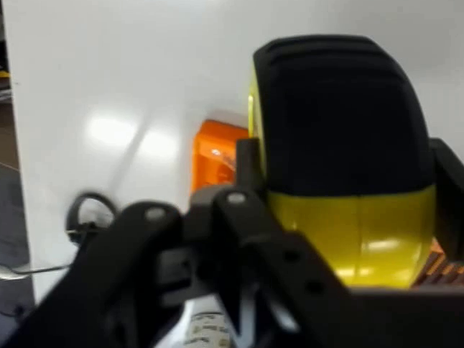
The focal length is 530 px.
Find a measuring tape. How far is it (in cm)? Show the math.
Location: (340, 116)
Edges: (264, 183), (429, 142)
Apparent size = √((429 - 264)² + (183 - 142)²) = 170 px
Physical size ≈ 4.6 cm
Depth = focal length · physical size / apparent size = 530 · 4.6 / 170 = 14.3 cm
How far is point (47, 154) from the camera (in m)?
0.39
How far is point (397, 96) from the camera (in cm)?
14.5
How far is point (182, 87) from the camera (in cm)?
31.4
